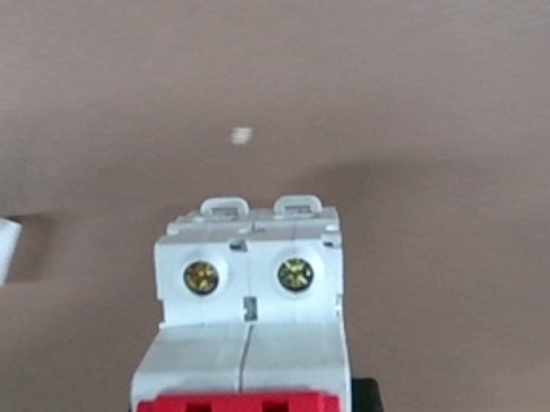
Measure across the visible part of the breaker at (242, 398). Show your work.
Real size ≈ 3.7 cm
Opposite edges: (133, 398), (350, 398)
Apparent size = 350 − 133 = 217 px
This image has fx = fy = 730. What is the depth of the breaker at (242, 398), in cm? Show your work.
Depth = focal length × real size ÷ apparent size = 730 × 3.7 ÷ 217 = 12.4 cm
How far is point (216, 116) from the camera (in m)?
0.204
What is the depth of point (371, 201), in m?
0.205
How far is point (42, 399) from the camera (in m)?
0.219
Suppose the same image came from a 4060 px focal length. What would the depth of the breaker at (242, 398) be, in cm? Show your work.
Depth = focal length × real size ÷ apparent size = 4060 × 3.7 ÷ 217 = 69.2 cm
